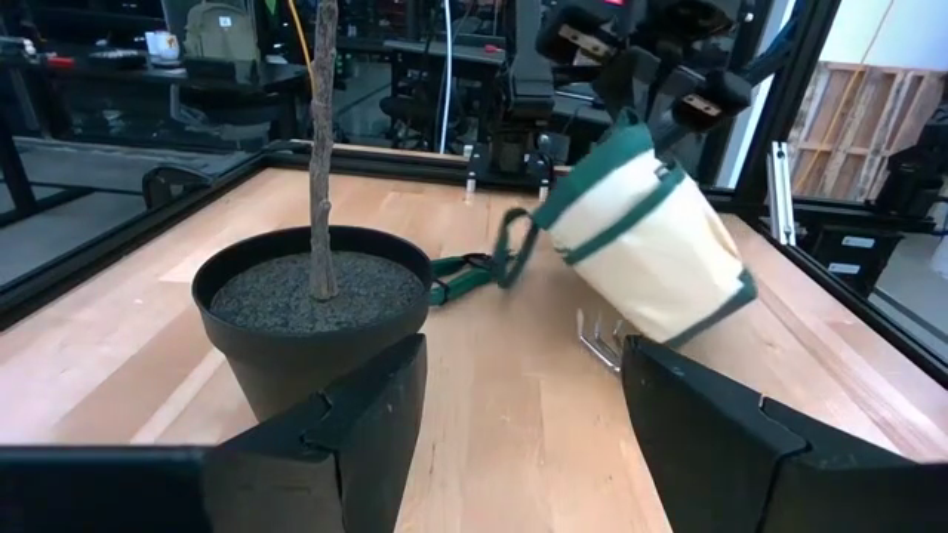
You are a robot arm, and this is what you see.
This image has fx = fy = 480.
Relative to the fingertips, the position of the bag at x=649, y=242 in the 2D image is higher.
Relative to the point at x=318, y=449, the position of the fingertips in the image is higher.
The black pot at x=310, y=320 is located 17 centimetres from the end effector's fingertips.
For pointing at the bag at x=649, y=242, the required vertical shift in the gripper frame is down.
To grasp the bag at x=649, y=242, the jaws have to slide right.
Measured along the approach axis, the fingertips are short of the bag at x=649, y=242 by 20 centimetres.
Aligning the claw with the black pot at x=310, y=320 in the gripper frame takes 10 centimetres left and 5 centimetres down.
